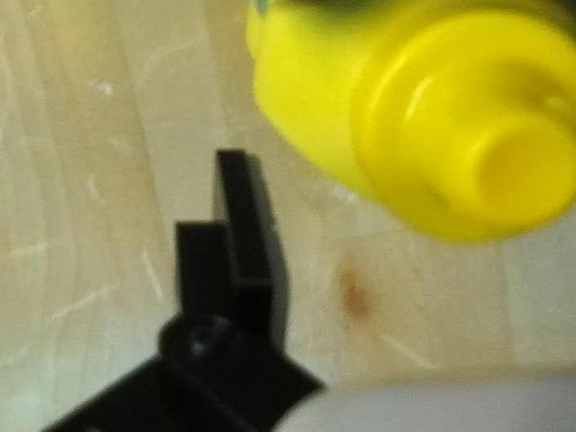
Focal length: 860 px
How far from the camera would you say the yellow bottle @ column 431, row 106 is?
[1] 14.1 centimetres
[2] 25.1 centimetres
[1]
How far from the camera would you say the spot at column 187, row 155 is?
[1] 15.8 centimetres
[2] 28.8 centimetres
[2]
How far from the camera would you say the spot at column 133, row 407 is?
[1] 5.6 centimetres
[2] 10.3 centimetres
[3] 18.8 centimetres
[2]
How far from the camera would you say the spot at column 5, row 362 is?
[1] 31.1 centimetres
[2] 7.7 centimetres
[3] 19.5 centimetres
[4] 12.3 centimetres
[1]
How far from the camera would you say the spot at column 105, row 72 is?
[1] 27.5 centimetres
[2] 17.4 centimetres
[1]
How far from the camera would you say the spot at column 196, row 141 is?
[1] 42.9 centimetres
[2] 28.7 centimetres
[2]
